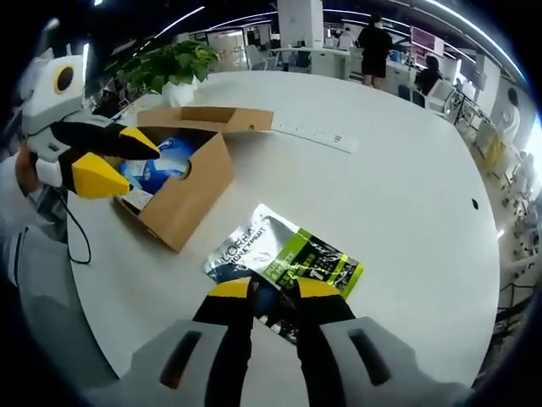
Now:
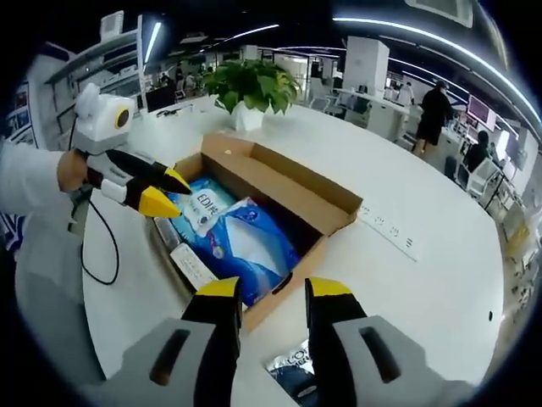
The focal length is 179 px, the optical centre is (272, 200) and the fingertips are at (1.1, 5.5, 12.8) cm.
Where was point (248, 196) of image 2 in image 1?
[172, 138]
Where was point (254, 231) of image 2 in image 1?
[170, 153]
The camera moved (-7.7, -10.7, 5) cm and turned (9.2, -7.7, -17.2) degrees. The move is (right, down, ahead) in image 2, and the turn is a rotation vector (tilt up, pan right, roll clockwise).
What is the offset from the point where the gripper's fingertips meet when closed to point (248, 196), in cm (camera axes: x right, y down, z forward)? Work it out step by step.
Same point in image 1: (172, 138)
Lens distortion: too large to triangulate
Estimated depth ~ 27.4 cm
Right of the camera = (x - centre x) * depth / focal length = (248 - 272) * 27.4 / 179 = -3.7 cm
Down from the camera = (y - centre y) * depth / focal length = (196 - 200) * 27.4 / 179 = -0.6 cm
Offset = (right, down, depth) - fingertips = (-3.7, -0.6, 27.4) - (1.1, 5.5, 12.8) = (-4.8, -6.1, 14.6) cm
Between the fingers? no
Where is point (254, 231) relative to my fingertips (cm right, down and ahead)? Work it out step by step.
Same point in image 1: (170, 153)
Lens distortion: too large to triangulate
Estimated depth ~ 21.1 cm
Right of the camera = (x - centre x) * depth / focal length = (254 - 272) * 21.1 / 179 = -2.1 cm
Down from the camera = (y - centre y) * depth / focal length = (231 - 200) * 21.1 / 179 = 3.7 cm
Offset = (right, down, depth) - fingertips = (-2.1, 3.7, 21.1) - (1.1, 5.5, 12.8) = (-3.2, -1.8, 8.3) cm
Between the fingers? no
